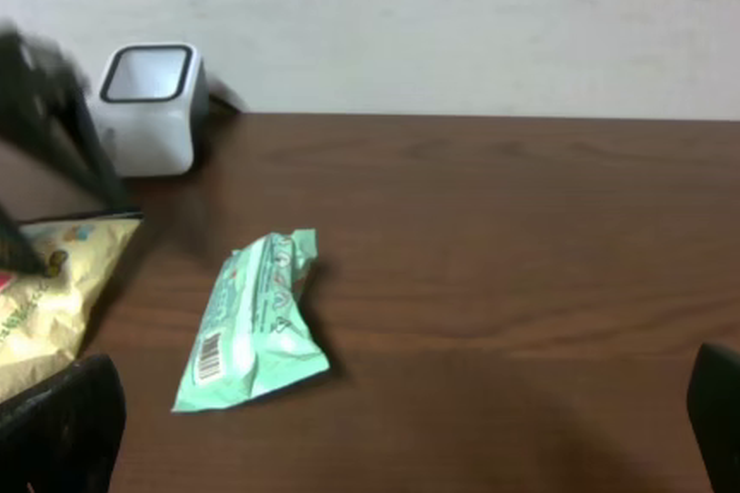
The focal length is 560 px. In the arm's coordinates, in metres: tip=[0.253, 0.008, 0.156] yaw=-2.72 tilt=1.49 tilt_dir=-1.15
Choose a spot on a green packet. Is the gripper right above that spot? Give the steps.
Green packet: at (257, 355)
Spot straight below the gripper: below the image
Gap right in the image ≈ -0.071 m
Gap up in the image ≈ 0.139 m
Image right, in the arm's axes = (cos(yaw), sin(yaw)) = (cos(-2.72), sin(-2.72)) = (-0.912, -0.409)
Image up, in the arm's axes = (-sin(yaw), cos(yaw)) = (0.409, -0.912)
Move = gap right × image right + gap up × image up = -0.071 × (-0.912, -0.409) + 0.139 × (0.409, -0.912) = (0.122, -0.098) m
Target = tip + move = (0.253, 0.008) + (0.122, -0.098) = (0.375, -0.090) m
Length of the move = √(0.122² + (-0.098)²) = 0.156 m
Lined up (within 0.02 m)? 0.156 ≥ 0.02, so no
